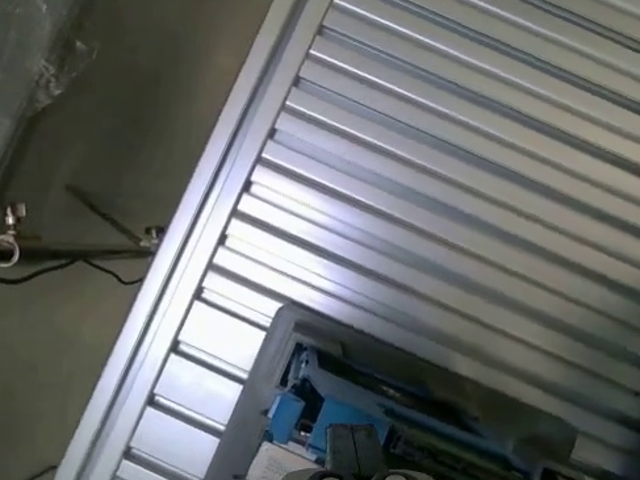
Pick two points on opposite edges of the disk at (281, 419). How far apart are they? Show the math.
Actual size ≈ 1.8 cm
Endpoints: (273, 441), (293, 394)
Apparent size = √((293 − 273)² + (441 − 394)²) = 51 px
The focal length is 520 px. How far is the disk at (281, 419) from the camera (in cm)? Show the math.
Distance = focal length × actual size ÷ apparent size = 520 × 1.8 ÷ 51 = 18.4 cm
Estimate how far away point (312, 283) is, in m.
0.351
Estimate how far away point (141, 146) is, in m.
1.213
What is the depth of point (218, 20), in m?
1.227
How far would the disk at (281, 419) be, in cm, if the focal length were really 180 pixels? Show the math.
Distance = focal length × actual size ÷ apparent size = 180 × 1.8 ÷ 51 = 6.4 cm
